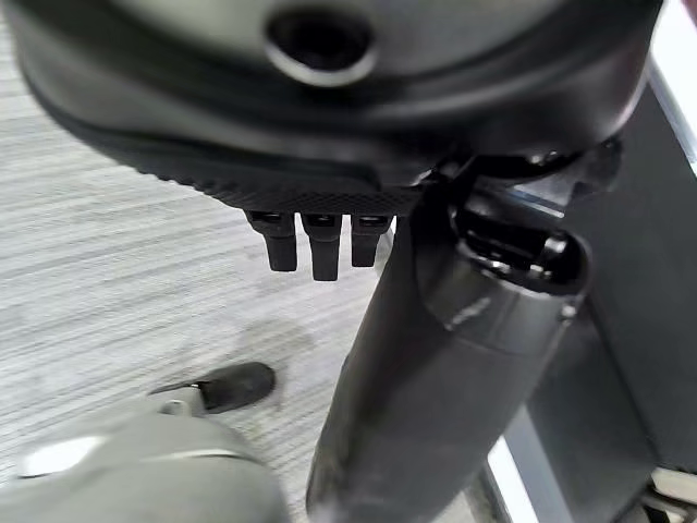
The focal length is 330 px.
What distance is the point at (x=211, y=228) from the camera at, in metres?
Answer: Along the camera's viewing axis, the point at (x=211, y=228) is 0.635 m out.
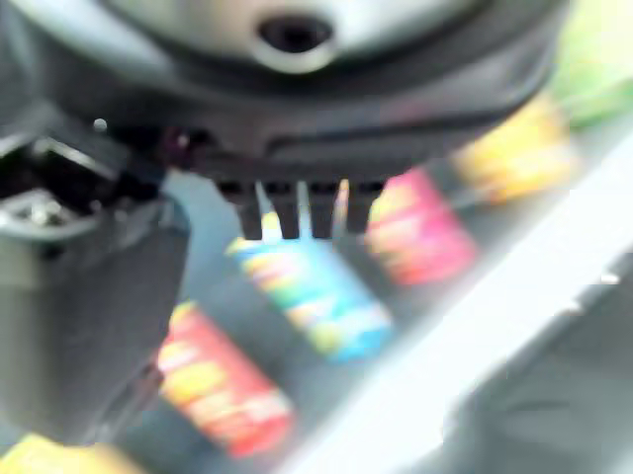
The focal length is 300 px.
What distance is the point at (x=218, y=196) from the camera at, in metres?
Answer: Along the camera's viewing axis, the point at (x=218, y=196) is 0.431 m out.
